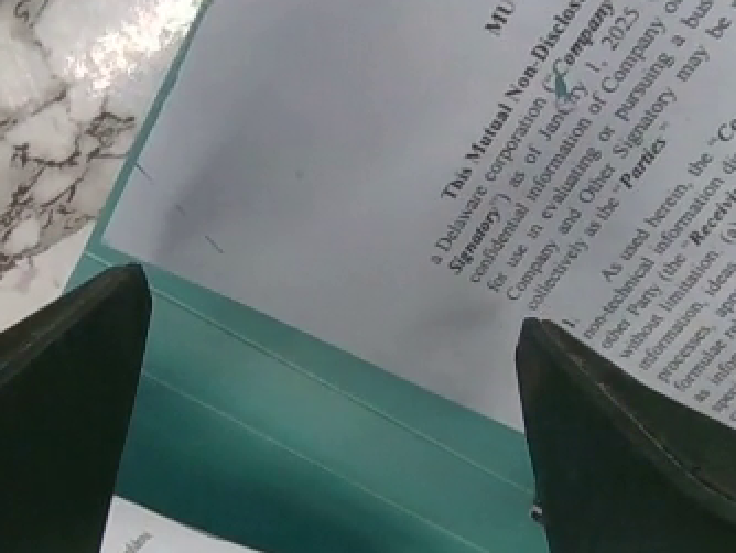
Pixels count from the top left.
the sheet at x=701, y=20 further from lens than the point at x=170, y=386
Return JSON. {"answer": false}
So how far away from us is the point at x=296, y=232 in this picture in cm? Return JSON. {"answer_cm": 16.9}
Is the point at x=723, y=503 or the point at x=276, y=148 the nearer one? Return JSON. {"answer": "point at x=723, y=503"}
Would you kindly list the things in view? Printed papers, a teal-green folder-like item, a marble-patterned surface, dark gripper fingers.
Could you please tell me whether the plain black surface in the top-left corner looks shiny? It's whitish with dark veins, not plain black, and looks shiny.
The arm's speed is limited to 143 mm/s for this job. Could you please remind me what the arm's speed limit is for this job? 143 mm/s.
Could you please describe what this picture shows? Two dark gripper fingers are seen over a printed mutual non-disclosure document lying on a teal-green folder-like item, with a marble-patterned surface at the top left.
